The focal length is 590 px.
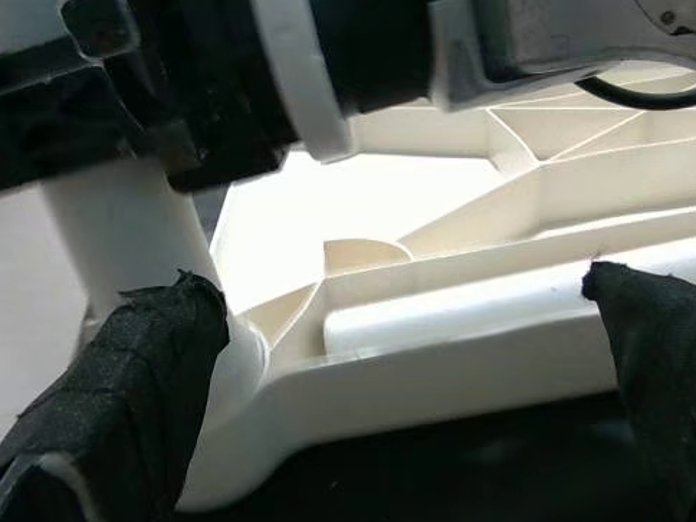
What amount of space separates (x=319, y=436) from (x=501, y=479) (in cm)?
6.1

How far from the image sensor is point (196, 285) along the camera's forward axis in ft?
0.309

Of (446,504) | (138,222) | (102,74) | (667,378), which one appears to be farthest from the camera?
(446,504)

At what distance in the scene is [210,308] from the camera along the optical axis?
96 millimetres

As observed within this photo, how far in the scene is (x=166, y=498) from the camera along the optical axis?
7.9 cm

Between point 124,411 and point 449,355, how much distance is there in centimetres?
13.0

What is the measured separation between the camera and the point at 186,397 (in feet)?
0.280

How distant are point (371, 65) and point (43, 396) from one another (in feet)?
0.265

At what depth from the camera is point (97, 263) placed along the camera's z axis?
5.91 inches

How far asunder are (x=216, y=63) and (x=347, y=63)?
2.5cm

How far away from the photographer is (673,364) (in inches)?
3.03

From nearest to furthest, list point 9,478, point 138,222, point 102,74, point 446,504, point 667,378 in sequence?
1. point 9,478
2. point 667,378
3. point 102,74
4. point 138,222
5. point 446,504

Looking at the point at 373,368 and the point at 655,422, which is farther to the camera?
the point at 373,368

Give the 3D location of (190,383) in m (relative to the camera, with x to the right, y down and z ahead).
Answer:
(-0.023, 0.018, 0.087)

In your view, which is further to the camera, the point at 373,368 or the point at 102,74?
the point at 373,368

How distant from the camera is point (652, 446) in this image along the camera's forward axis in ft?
0.269

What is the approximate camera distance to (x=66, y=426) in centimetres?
6.3

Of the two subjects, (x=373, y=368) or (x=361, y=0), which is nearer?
(x=361, y=0)

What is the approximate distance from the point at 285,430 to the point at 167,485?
122mm

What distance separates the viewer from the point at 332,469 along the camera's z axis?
20.0 cm

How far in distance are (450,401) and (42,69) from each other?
0.151 meters

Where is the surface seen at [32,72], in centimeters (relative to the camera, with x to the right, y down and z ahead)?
(-5.5, -3.3, 10.3)

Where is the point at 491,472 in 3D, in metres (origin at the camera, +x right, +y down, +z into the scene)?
(0.046, 0.068, 0.188)
